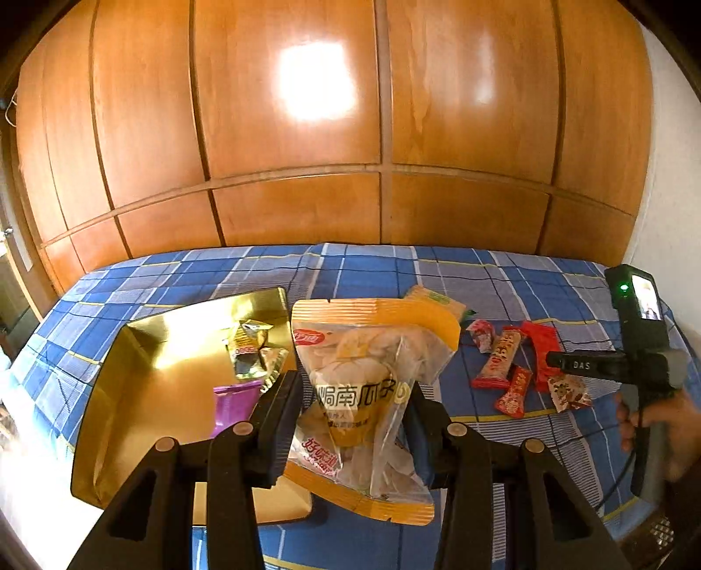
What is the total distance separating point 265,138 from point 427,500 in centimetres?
57.2

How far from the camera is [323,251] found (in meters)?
0.509

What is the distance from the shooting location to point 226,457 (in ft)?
0.195

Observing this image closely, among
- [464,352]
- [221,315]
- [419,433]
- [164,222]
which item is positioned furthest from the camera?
[164,222]

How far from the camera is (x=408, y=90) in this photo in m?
0.359

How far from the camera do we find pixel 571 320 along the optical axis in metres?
0.338

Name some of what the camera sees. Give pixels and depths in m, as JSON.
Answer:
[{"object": "gold tray", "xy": [145, 395], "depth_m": 0.264}, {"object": "yellow-green packet", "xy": [254, 351], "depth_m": 0.287}, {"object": "purple packet", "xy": [235, 406], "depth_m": 0.228}, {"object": "wooden wardrobe", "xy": [351, 132], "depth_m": 0.424}]

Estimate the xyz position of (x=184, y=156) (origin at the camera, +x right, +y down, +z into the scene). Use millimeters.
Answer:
(-368, -334, 451)

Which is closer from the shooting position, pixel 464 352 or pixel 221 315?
pixel 464 352

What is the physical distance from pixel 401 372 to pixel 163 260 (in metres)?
0.686

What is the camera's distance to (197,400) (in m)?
0.266

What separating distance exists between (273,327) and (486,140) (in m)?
0.509

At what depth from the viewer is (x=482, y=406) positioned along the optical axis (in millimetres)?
248

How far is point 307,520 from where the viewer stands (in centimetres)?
16.8

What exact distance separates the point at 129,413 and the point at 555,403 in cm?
51.8

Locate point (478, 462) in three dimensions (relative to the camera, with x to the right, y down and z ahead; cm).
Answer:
(3.5, 4.3, 5.8)

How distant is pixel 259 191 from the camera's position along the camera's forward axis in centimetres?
50.7

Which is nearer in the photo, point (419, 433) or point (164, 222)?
point (419, 433)
